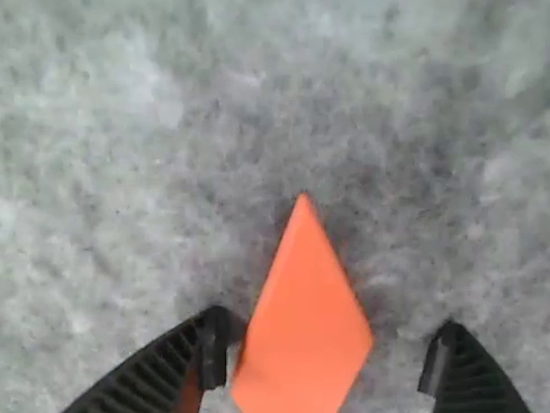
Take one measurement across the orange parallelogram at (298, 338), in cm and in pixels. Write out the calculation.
Physical size ~ 2.6 cm
Edges: (250, 320), (363, 364)
Apparent size = sqrt((363 - 250)**2 + (364 - 320)**2) = 121 px
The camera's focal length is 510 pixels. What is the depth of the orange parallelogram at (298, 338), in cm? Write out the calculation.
Distance = focal length * physical size / apparent size = 510 * 2.6 / 121 = 11.0 cm
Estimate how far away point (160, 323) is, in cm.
11.6
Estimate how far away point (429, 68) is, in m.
0.091
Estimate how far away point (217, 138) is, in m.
0.098
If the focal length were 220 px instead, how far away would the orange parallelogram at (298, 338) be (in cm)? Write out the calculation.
Distance = focal length * physical size / apparent size = 220 * 2.6 / 121 = 4.7 cm
